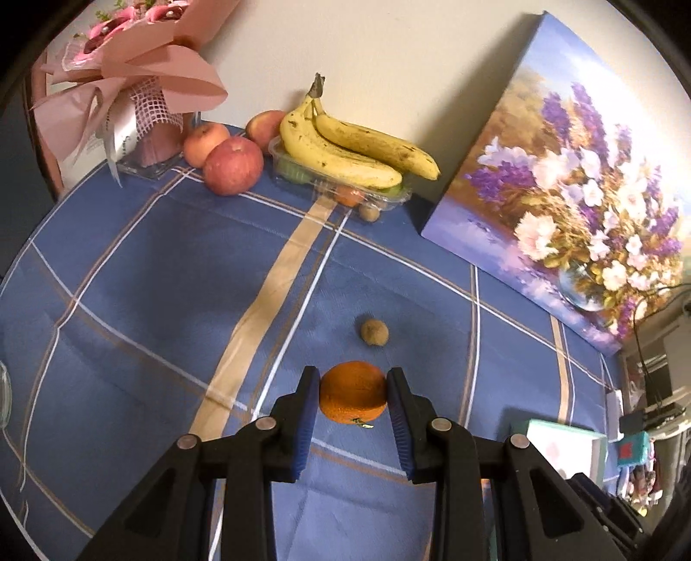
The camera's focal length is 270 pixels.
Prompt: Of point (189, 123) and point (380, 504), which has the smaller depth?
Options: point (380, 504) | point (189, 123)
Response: point (380, 504)

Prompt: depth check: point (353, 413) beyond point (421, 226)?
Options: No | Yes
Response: No

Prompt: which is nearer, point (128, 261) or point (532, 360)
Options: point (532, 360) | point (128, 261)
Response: point (128, 261)

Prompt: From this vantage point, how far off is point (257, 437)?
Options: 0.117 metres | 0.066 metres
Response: 0.066 metres

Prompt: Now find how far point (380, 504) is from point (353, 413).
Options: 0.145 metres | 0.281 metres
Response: 0.145 metres

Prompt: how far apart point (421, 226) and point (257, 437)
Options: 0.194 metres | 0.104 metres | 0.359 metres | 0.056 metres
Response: 0.359 metres

